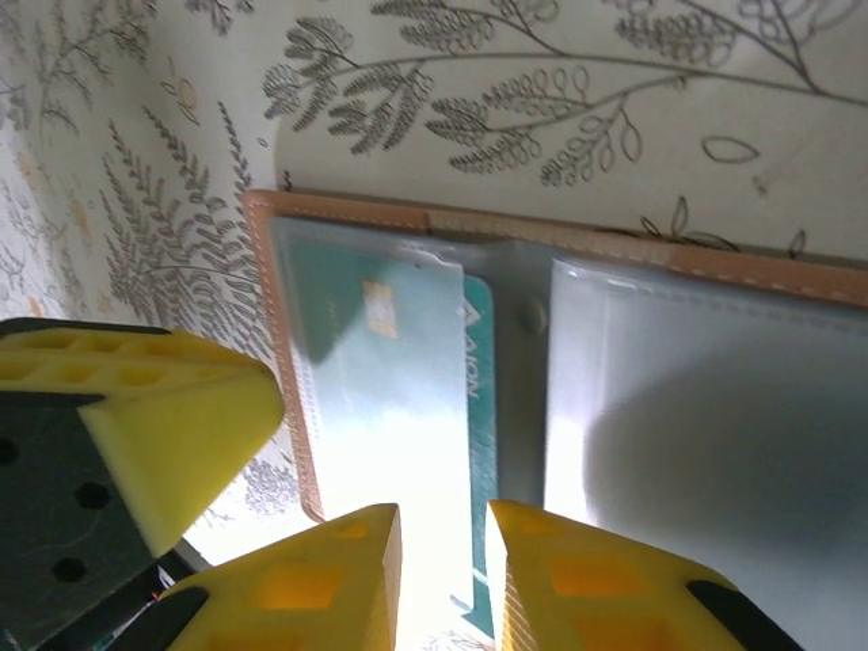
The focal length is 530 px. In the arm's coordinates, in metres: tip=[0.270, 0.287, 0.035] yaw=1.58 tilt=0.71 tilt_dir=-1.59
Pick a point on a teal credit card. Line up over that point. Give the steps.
Teal credit card: pixel (478, 294)
Going straight down, the gripper lands at: (492, 483)
Error right in the picture ≈ -0.004 m
Error up in the picture ≈ 0.039 m
Picture right, in the arm's axes = (cos(yaw), sin(yaw)) = (cos(1.58), sin(1.58)) = (-0.009, 1.000)
Picture up, in the arm's axes = (-sin(yaw), cos(yaw)) = (-1.000, -0.009)
Move = error right · picture right + error up · picture up = -0.004 · (-0.009, 1.000) + 0.039 · (-1.000, -0.009) = (-0.039, -0.004) m
Goal = tip + move = (0.270, 0.287) + (-0.039, -0.004) = (0.231, 0.283) m
Length of the move = √((-0.039)² + (-0.004)²) = 0.039 m
Lined up to begin with (within 0.02 m)? 0.039 ≥ 0.02, so no
